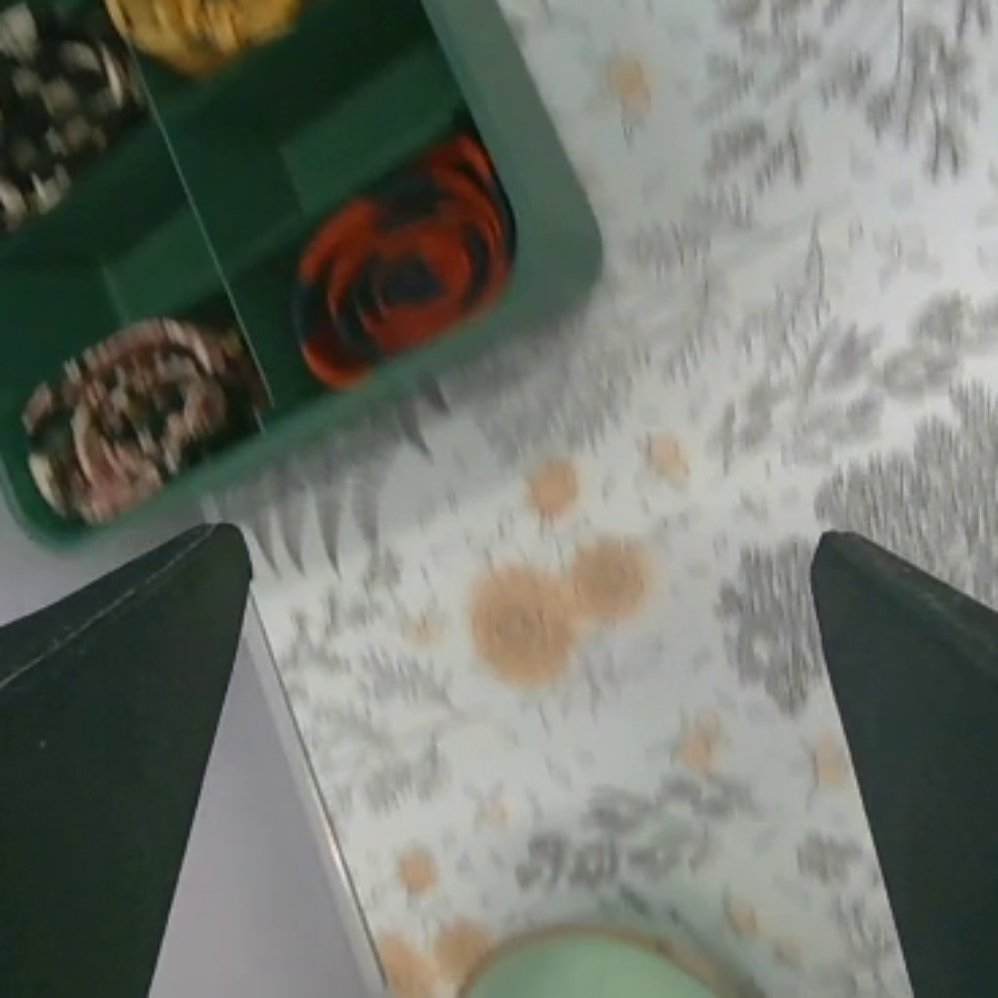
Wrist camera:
To centre the rack at pixel (x=139, y=245) in the photo, should the rack at pixel (x=139, y=245) be slid left or right, as seen from the camera? Right
From the middle of the image, which direction, right or left, should a sideways sweep go so that it meets the rack at pixel (x=139, y=245) on its way to the border? Left
